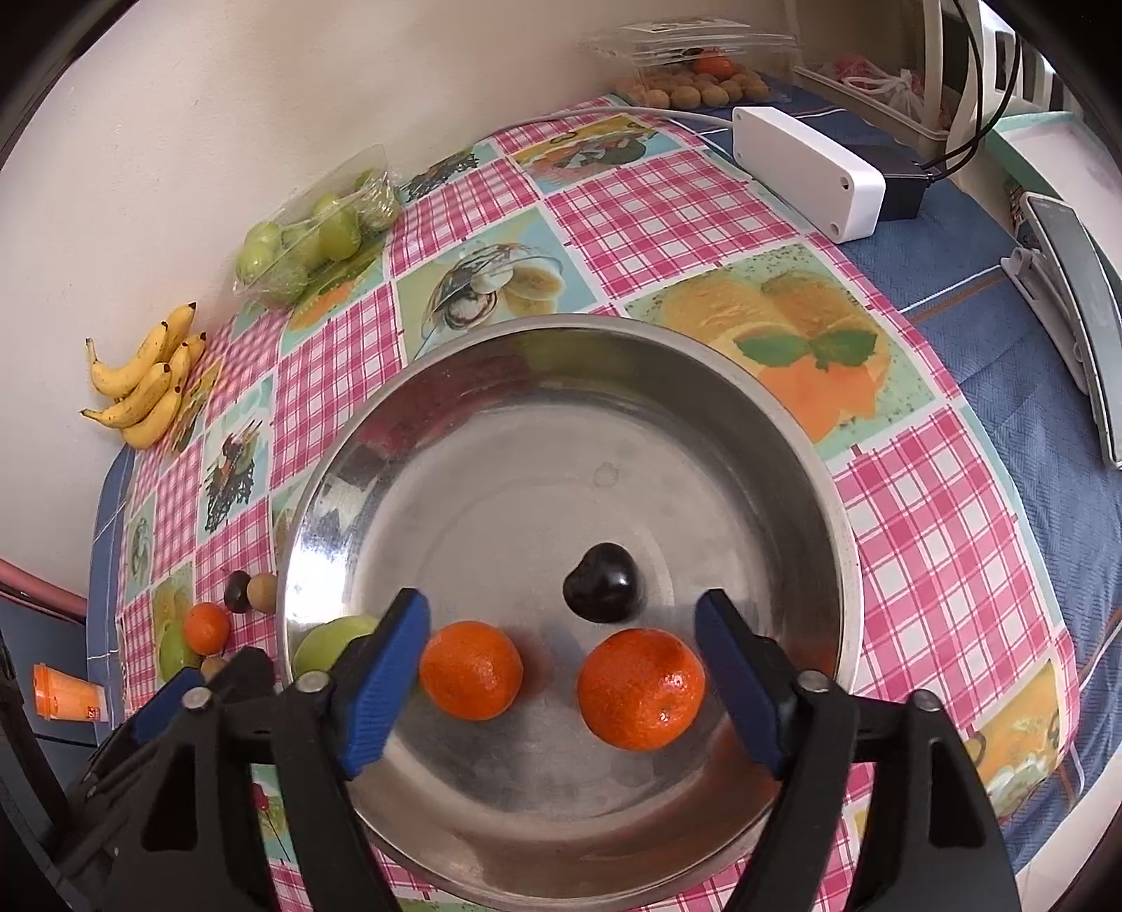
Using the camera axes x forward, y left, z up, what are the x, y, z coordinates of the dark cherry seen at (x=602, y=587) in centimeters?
(14.1, -1.4, -3.5)
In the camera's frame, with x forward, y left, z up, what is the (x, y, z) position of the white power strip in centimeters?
(15.5, -14.7, 15.9)
